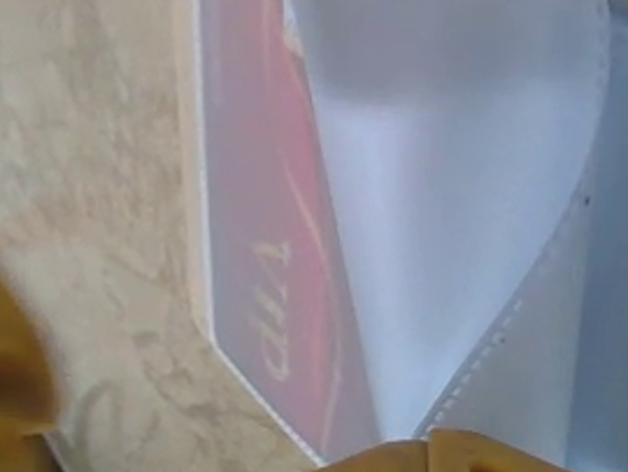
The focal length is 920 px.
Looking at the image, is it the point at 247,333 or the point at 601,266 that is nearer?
the point at 601,266

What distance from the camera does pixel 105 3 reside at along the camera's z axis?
20.5 cm

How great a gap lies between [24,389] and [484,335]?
42mm

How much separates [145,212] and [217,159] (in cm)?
7.7

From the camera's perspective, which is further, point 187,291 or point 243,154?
point 187,291

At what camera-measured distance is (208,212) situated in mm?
161

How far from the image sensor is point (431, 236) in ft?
0.30

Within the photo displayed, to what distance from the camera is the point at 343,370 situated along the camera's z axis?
0.14 meters

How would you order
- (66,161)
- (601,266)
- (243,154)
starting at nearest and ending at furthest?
(601,266) < (243,154) < (66,161)

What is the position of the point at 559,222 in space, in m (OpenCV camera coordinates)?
(0.023, -0.001, 0.084)

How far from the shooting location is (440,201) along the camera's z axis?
0.09m

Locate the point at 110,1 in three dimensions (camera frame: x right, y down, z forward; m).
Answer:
(-0.044, -0.051, 0.202)

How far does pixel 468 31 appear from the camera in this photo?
0.275 ft

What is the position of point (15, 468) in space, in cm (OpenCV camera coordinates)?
(-2.2, 1.7, 7.4)

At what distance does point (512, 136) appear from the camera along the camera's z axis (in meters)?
0.08

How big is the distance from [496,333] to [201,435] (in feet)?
0.52

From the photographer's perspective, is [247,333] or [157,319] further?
[157,319]

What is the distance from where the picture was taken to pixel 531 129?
0.273ft

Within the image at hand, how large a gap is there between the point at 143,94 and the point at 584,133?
0.14 m

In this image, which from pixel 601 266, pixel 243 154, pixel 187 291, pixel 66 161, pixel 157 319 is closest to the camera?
pixel 601 266

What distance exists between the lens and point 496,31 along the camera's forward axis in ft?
0.27
